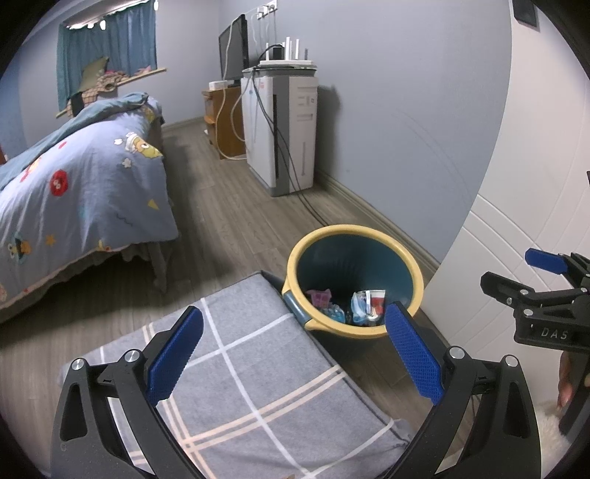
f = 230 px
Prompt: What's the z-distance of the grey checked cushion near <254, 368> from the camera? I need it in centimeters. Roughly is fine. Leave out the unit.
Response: 30

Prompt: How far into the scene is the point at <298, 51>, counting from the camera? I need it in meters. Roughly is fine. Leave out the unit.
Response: 0.84

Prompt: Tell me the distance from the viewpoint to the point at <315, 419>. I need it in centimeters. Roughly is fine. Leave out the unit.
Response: 24

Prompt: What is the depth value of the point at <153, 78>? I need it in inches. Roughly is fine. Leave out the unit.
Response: 73

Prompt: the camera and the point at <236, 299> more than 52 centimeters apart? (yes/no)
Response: no

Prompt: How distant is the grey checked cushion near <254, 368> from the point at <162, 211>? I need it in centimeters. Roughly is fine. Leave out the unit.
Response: 49

